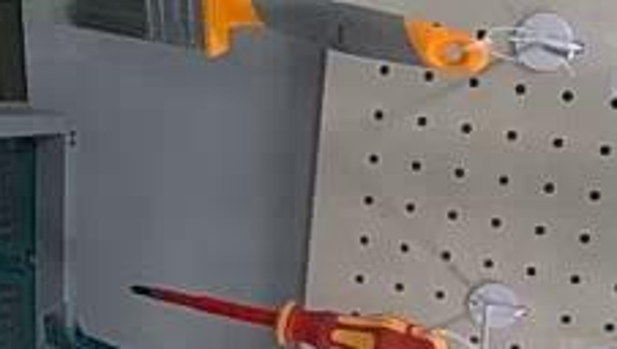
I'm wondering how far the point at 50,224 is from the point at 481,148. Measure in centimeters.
25.7

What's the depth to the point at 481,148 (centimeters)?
37.0

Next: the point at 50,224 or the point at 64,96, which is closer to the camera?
point at 50,224

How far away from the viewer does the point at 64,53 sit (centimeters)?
49.6

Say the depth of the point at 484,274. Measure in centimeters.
38.3

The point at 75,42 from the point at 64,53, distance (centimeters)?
1.3

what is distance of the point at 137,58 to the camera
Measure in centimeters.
47.5

